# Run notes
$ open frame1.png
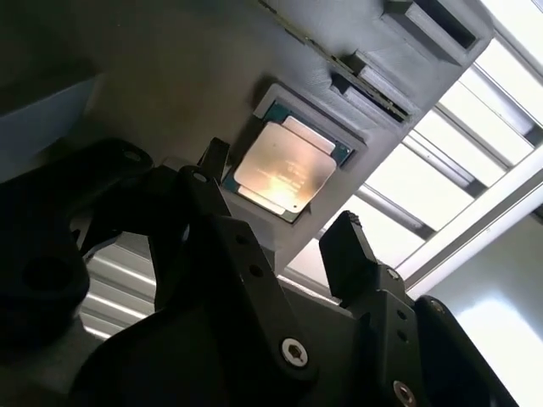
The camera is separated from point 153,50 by 0.152 metres.
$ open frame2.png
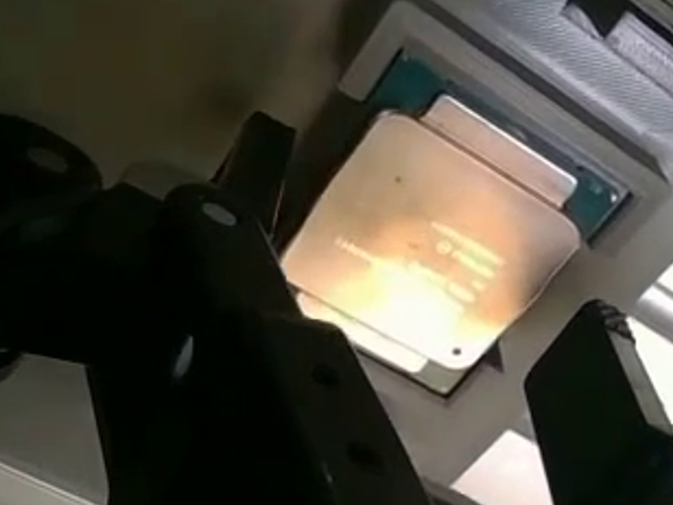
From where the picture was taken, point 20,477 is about 0.210 metres away.
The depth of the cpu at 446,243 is 0.147 metres.
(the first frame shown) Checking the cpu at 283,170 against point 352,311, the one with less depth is point 352,311.
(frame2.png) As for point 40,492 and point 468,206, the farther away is point 40,492.
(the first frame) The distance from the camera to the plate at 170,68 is 0.156 metres.
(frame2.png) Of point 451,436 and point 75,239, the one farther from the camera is point 451,436.
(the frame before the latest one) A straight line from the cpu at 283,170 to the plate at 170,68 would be 0.072 metres long.
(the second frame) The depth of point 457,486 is 0.204 metres.
